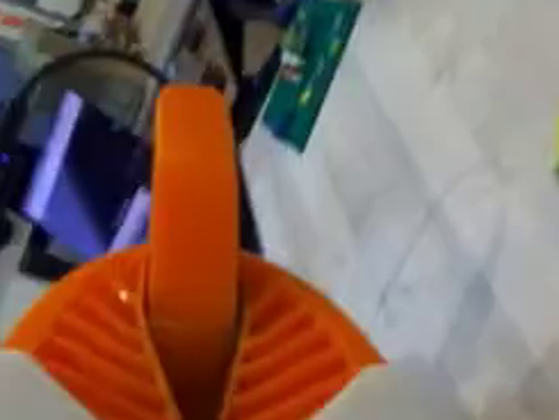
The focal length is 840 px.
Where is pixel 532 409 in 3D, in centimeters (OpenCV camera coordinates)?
(12.8, 10.3, 44.1)

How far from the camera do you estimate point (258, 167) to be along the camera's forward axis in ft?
3.186

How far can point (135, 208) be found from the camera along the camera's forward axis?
4.151ft

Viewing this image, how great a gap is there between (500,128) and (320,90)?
0.324m

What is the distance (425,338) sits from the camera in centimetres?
55.2

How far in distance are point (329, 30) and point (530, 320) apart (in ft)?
1.546

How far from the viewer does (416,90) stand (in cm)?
66.8

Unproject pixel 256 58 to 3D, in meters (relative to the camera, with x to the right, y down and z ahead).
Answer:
(-0.037, -0.228, 1.268)

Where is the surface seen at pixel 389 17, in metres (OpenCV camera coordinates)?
(0.094, -0.170, 0.757)

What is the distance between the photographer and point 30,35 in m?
2.723

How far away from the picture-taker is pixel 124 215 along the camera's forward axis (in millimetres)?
1292

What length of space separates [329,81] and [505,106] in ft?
1.033

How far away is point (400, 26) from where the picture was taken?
0.731 meters

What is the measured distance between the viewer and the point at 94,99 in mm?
2765

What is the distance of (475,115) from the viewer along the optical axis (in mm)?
580

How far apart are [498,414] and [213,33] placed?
1.524 metres
